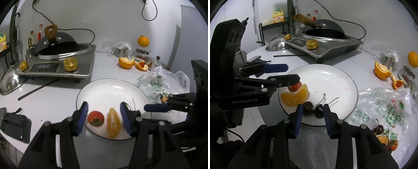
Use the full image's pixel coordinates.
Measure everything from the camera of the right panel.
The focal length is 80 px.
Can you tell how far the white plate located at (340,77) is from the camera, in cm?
22.1
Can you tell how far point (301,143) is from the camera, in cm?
12.0
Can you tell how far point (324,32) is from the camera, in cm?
36.3
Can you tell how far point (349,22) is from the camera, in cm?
43.0
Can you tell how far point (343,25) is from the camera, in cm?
48.6
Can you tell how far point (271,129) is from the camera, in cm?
6.4
